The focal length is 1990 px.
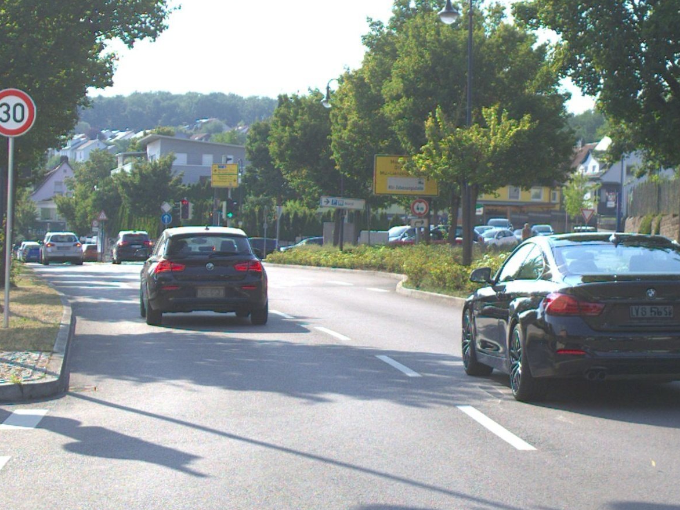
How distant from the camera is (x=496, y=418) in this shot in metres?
15.2

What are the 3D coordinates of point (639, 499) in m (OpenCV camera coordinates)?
(1.64, 1.33, 10.89)

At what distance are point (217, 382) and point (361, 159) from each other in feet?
174

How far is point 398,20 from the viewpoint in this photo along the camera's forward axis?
62375 mm

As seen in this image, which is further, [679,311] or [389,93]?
[389,93]

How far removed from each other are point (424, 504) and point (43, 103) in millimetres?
15213

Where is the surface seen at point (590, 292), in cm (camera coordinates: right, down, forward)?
(193, 28, 1538)

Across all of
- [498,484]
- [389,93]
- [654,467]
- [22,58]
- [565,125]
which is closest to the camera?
[498,484]

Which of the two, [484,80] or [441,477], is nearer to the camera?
[441,477]

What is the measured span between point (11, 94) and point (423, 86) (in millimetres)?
27665

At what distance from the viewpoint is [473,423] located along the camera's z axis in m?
14.9

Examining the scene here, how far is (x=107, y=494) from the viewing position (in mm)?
10943

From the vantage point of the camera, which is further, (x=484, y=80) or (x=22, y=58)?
(x=484, y=80)

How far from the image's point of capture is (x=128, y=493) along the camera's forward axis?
1097cm

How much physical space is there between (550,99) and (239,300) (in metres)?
24.4

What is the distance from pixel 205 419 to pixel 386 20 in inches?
1895

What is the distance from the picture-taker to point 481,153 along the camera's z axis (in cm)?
4299

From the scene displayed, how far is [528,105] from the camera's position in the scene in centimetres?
5154

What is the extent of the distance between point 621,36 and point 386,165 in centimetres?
4549

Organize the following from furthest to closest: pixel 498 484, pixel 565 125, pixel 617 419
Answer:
pixel 565 125 > pixel 617 419 > pixel 498 484

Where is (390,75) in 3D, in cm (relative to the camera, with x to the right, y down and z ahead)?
(156, -551, 6152)

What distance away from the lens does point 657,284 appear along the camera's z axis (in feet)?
50.2

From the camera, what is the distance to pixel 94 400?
1642 centimetres
